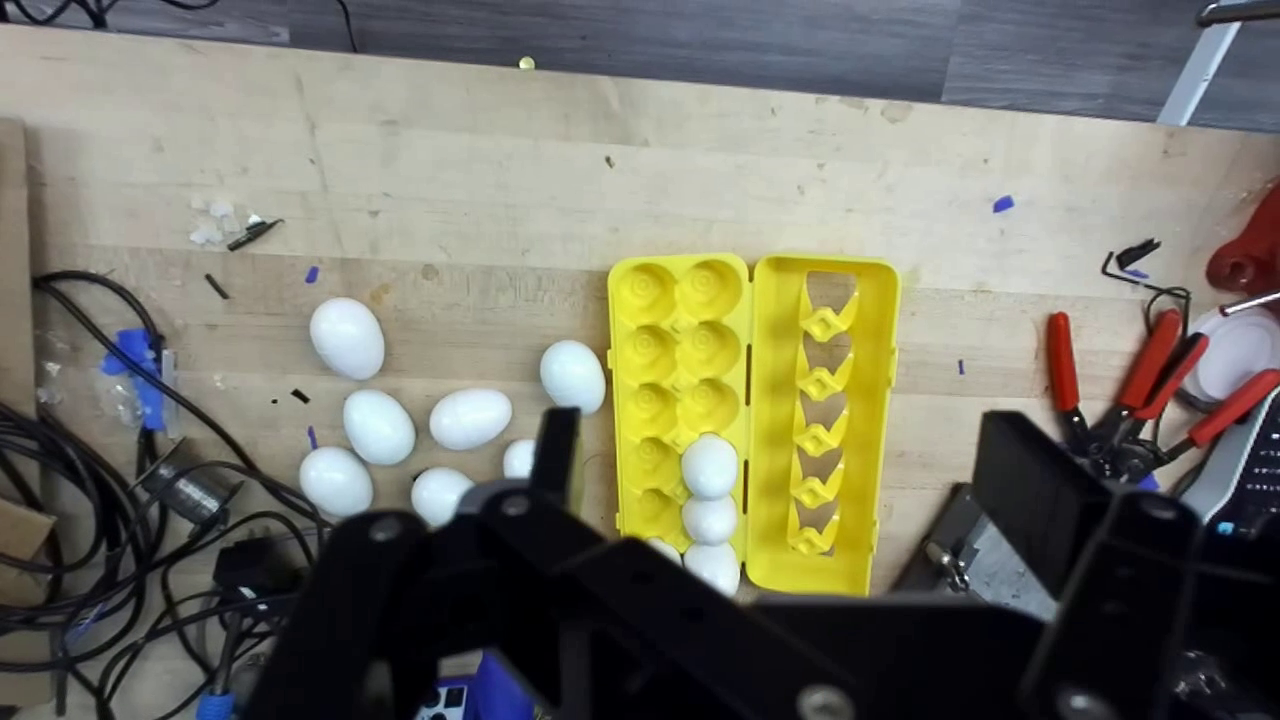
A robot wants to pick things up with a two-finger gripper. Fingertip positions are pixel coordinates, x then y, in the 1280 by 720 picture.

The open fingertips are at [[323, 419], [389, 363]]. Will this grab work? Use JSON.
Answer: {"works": false, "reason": "slips"}

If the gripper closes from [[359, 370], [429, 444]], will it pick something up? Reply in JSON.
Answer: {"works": false, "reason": "blocked"}

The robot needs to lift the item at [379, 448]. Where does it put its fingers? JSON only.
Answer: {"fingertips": [[340, 385], [413, 456]]}

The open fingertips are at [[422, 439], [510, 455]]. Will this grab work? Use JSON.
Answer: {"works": false, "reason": "slips"}

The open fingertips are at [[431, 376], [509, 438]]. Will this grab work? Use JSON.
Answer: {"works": true}

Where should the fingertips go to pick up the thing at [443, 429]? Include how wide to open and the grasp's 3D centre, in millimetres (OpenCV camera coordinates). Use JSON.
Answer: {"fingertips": [[465, 359], [479, 456]], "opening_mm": 84, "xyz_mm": [-133, 37, 569]}

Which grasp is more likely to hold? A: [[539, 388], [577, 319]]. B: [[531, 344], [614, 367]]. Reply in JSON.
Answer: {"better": "A", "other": "blocked"}

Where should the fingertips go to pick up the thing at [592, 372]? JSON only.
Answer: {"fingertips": [[551, 401], [595, 313]]}

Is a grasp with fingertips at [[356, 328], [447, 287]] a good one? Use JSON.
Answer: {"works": false, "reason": "finger_hits_object"}

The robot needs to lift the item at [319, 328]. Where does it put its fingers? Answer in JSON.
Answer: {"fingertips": [[299, 335], [408, 329]]}

